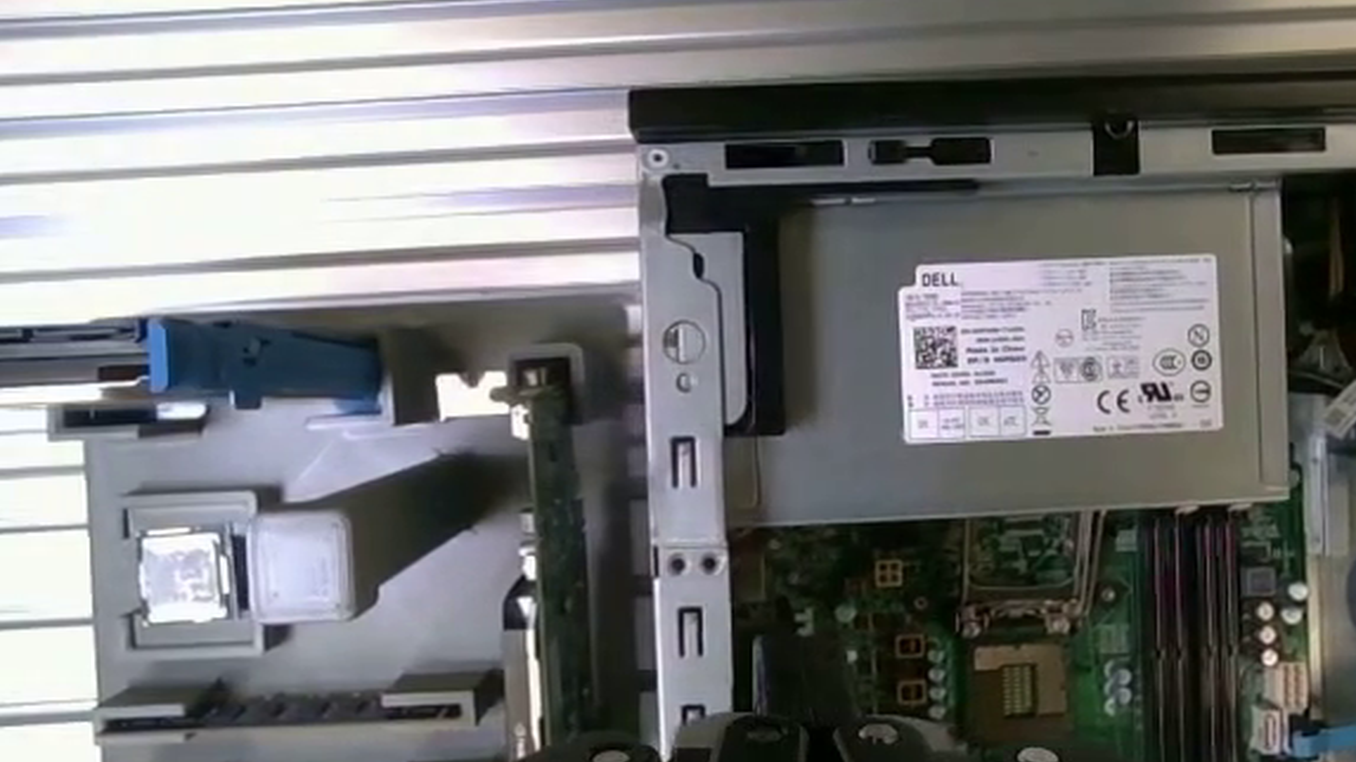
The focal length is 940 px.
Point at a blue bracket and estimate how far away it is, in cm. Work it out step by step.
Position in the image: (242, 360)
Edge pixels: (262, 402), (264, 328)
Size in pixels = sqrt((264 - 262)^2 + (402 - 328)^2) = 74 px
Physical size: about 2.1 cm
Distance = focal length * physical size / size in pixels = 940 * 2.1 / 74 = 26.7 cm
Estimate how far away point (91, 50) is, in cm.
37.6
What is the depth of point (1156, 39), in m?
0.38
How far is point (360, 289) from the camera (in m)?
0.38
